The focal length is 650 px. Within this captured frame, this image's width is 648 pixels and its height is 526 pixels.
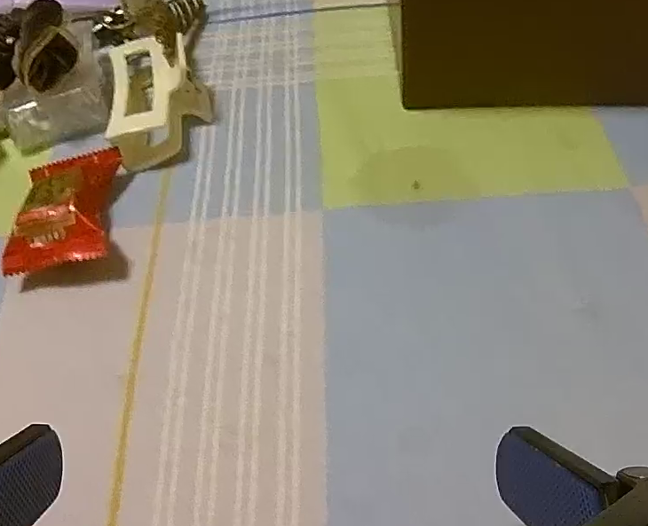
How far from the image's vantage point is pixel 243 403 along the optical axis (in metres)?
0.242

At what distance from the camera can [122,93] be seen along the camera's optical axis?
322 mm

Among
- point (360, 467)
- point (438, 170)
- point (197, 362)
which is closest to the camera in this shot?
point (360, 467)

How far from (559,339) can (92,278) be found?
199mm

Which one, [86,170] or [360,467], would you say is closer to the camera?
[360,467]

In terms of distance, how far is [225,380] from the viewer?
0.815 feet

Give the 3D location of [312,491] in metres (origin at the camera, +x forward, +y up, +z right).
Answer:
(0.219, -0.078, -0.003)

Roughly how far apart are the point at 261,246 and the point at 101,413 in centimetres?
9.9

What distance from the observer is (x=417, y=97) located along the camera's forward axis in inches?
13.02

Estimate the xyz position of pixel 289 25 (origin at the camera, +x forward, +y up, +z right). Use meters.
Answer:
(0.395, 0.148, -0.020)

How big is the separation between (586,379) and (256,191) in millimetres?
168

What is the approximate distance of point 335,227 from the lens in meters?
0.292

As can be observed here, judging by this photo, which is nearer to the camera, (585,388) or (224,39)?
(585,388)

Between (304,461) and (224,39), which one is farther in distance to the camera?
(224,39)

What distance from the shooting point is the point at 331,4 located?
406 mm

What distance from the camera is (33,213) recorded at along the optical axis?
0.273 metres

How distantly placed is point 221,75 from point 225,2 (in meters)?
0.082

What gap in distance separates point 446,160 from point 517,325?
95mm

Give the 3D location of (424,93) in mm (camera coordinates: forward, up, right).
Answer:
(329, 86, 52)

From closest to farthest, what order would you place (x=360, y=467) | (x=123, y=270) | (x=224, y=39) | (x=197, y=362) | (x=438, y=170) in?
(x=360, y=467) → (x=197, y=362) → (x=123, y=270) → (x=438, y=170) → (x=224, y=39)

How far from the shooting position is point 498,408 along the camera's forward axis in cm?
23.4

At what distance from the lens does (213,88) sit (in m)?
0.361

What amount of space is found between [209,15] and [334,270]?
0.736 ft
